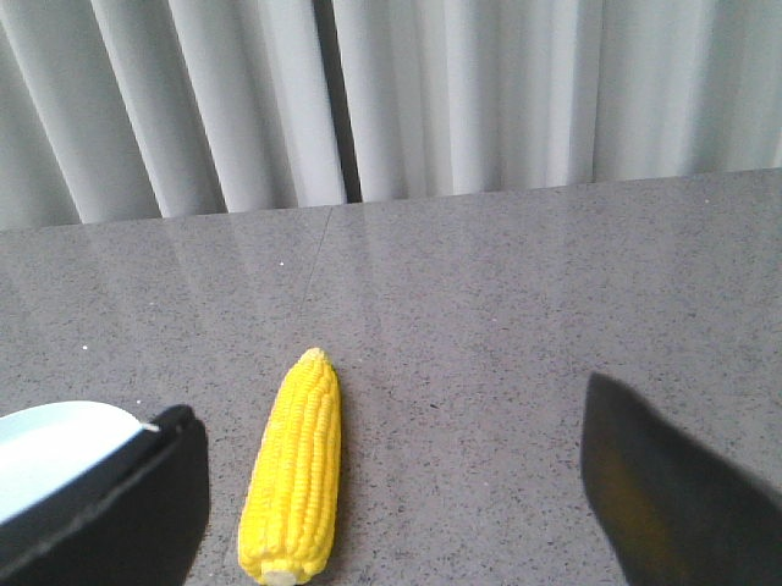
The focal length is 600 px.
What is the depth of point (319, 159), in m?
0.73
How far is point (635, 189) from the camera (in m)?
0.69
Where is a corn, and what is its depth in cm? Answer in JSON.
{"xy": [288, 515], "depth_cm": 31.9}
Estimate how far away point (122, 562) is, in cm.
8.3
